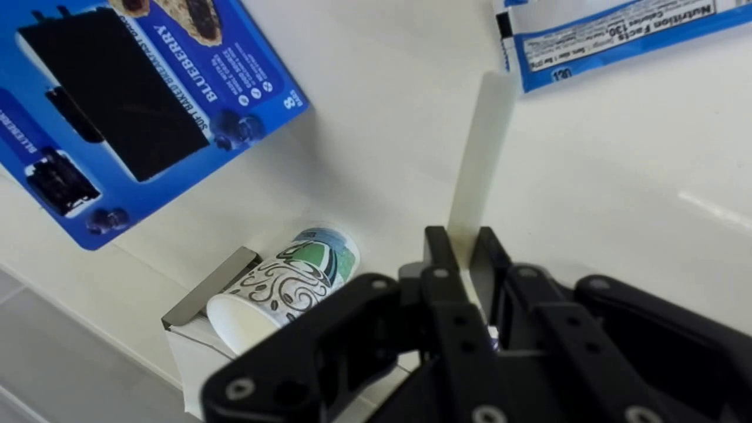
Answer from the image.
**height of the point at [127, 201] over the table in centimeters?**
It's 14.5 cm up.

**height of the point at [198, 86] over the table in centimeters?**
Its height is 7.1 cm.

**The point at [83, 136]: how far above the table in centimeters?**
Its height is 14.1 cm.

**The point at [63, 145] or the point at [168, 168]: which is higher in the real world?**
It's the point at [63, 145].

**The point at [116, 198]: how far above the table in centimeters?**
It's 14.8 cm up.

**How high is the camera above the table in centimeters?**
It's 24.6 cm up.

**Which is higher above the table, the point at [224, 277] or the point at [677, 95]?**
It's the point at [224, 277].

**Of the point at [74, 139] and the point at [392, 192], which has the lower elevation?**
The point at [392, 192] is lower.

